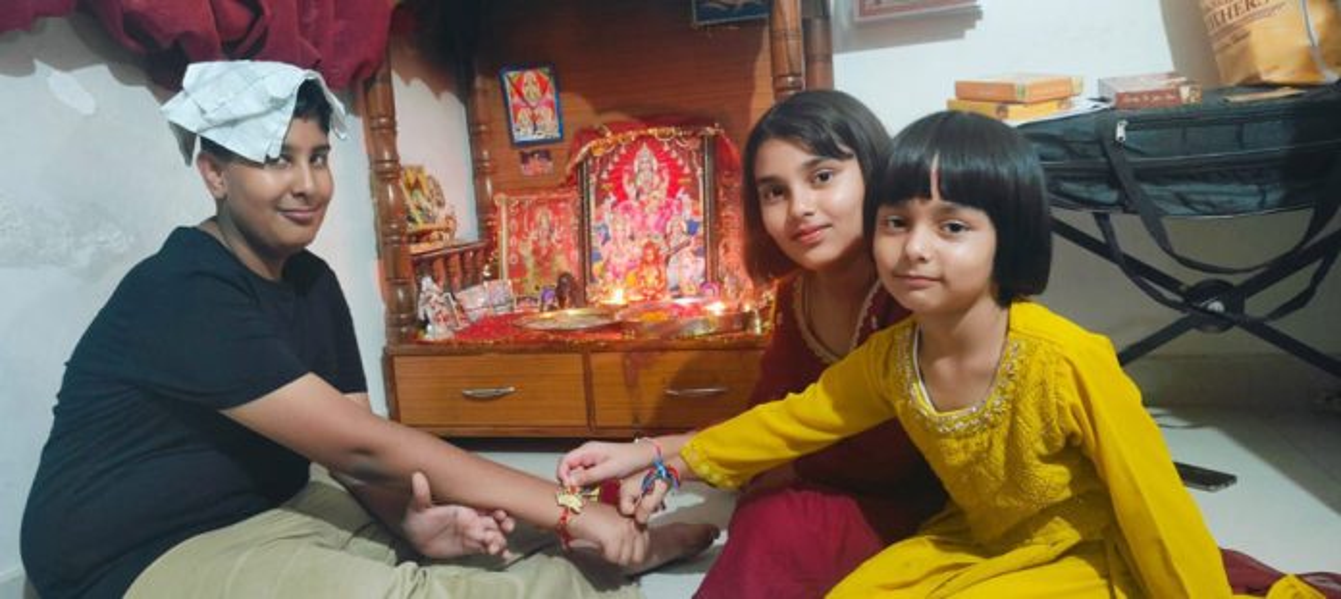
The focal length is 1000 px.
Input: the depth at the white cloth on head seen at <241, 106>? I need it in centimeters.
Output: 130.7
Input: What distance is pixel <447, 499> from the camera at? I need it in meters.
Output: 1.399
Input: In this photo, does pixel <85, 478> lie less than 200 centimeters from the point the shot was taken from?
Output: Yes
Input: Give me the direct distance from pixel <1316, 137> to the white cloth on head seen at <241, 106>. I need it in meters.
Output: 1.666
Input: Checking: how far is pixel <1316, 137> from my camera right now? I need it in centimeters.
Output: 165.8
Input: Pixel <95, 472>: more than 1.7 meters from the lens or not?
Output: No
